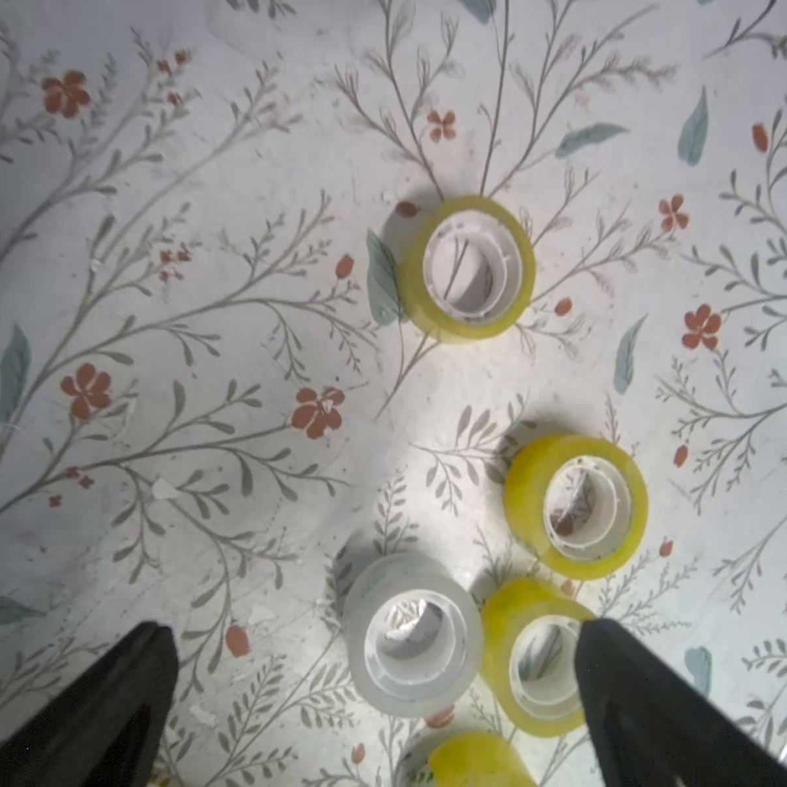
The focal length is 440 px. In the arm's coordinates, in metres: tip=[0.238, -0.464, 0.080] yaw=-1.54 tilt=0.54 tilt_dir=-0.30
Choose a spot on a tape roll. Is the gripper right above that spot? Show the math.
Tape roll: pixel (473, 227)
Spot straight below the gripper: (337, 548)
Error right in the image ≈ 0.047 m
Error up in the image ≈ 0.107 m
Image right, in the arm's axes = (cos(yaw), sin(yaw)) = (cos(-1.54), sin(-1.54)) = (0.031, -1.000)
Image up, in the arm's axes = (-sin(yaw), cos(yaw)) = (1.000, 0.031)
Move = error right × image right + error up × image up = 0.047 × (0.031, -1.000) + 0.107 × (1.000, 0.031) = (0.108, -0.044) m
New position = tip + move = (0.238, -0.464) + (0.108, -0.044) = (0.346, -0.508) m
Distance to move = √(0.108² + (-0.044)²) = 0.117 m
Lined up (within 0.02 m)? 0.117 ≥ 0.02, so no
